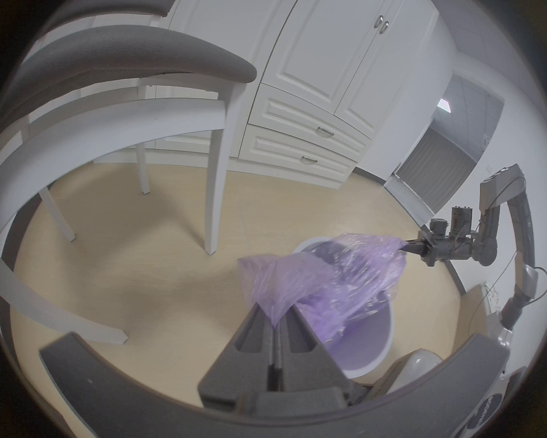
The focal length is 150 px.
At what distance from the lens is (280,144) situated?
702mm

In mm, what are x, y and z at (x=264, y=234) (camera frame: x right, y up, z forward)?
(-32, -54, 542)

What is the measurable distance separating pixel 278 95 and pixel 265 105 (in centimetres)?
7.4

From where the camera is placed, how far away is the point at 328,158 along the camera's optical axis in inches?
33.01

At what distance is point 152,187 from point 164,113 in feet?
1.817

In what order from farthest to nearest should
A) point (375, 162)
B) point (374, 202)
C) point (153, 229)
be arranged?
point (375, 162) → point (374, 202) → point (153, 229)

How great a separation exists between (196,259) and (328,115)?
2.760ft

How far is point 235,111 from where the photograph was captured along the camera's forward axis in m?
0.176

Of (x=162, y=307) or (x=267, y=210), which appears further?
(x=267, y=210)

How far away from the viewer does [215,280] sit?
36.8cm

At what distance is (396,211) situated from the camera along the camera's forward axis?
146.2cm

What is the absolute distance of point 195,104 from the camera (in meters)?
0.123

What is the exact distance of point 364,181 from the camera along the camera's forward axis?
1720 mm

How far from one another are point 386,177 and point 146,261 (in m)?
2.908

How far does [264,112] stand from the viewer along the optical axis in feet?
1.820

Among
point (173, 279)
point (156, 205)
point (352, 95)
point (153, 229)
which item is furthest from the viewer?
point (352, 95)

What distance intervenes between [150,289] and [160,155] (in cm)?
60.2

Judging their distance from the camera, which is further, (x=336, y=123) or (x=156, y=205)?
(x=336, y=123)

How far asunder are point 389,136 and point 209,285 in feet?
7.542

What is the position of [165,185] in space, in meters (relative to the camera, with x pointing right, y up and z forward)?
(-0.454, 0.145, 0.524)

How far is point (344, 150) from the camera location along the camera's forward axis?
812 millimetres

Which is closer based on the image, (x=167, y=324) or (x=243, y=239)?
(x=167, y=324)

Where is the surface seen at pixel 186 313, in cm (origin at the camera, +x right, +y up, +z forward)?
(-20.8, -22.2, 28.3)
